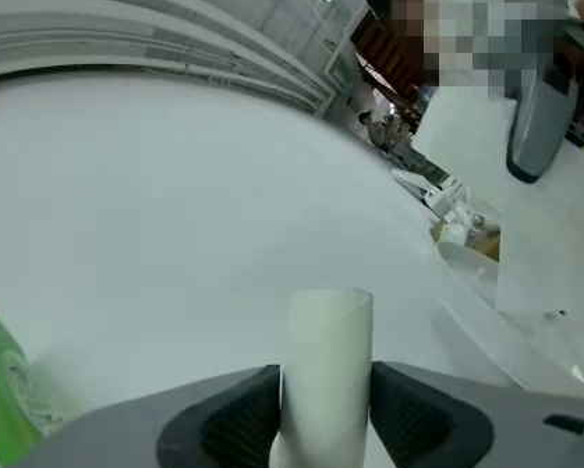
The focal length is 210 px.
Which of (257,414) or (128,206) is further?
(128,206)

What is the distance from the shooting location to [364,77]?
3.484 meters

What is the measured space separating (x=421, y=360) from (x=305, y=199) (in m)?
0.459

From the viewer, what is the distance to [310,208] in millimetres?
537

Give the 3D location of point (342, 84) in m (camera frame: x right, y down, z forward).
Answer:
(0.811, -2.713, 3.343)

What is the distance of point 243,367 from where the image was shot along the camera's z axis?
7.62 inches

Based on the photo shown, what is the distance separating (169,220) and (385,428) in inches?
13.51

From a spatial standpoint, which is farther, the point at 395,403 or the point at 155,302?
the point at 155,302

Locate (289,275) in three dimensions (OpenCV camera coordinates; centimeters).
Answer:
(-0.5, 6.4, 32.6)

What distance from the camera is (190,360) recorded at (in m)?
0.178

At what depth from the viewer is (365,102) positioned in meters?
3.735

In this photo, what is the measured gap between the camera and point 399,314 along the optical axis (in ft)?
1.190

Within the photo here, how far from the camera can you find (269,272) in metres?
0.312

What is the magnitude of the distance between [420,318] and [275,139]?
85.4cm

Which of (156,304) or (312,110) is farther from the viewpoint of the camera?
(312,110)

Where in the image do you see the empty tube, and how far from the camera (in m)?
(331,380), 0.073 m

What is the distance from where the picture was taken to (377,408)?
0.069 meters

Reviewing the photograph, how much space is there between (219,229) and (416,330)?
40.9 centimetres
